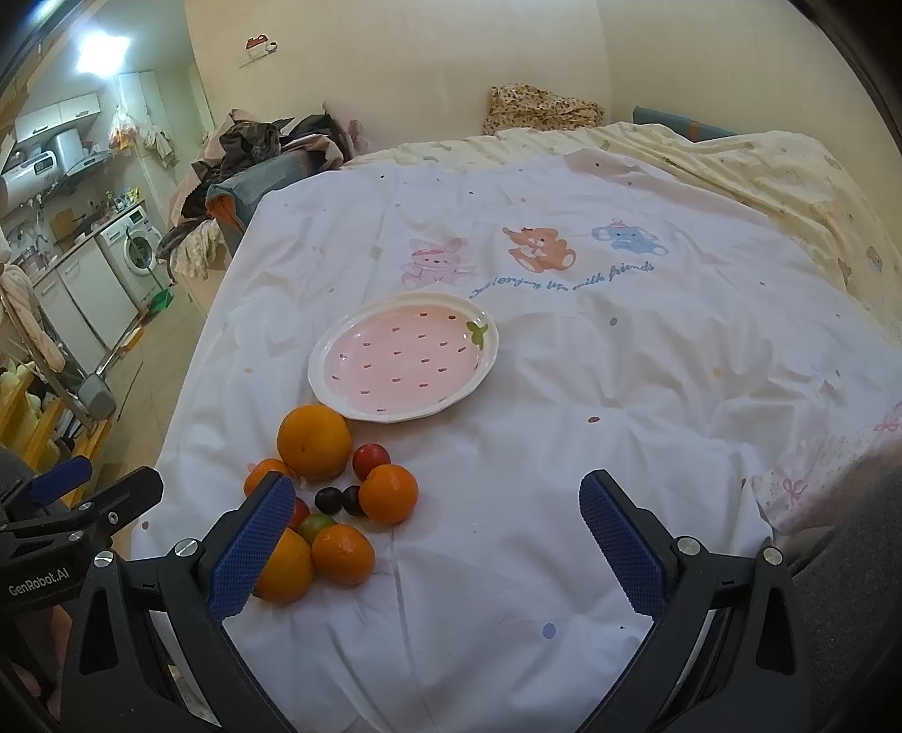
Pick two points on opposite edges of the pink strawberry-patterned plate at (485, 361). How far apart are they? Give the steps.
Real size ≈ 19.7 cm
Edge pixels: (311, 389), (496, 327)
Size in the image = √((496 − 311)² + (389 − 327)²) = 195 px
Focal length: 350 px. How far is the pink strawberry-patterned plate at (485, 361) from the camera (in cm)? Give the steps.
Depth = focal length × real size ÷ size in the image = 350 × 19.7 ÷ 195 = 35.4 cm
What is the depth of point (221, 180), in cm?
71.3
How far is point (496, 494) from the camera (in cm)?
22.7
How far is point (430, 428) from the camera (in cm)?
29.6
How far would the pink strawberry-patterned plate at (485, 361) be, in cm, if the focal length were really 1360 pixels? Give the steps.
Depth = focal length × real size ÷ size in the image = 1360 × 19.7 ÷ 195 = 137.4 cm
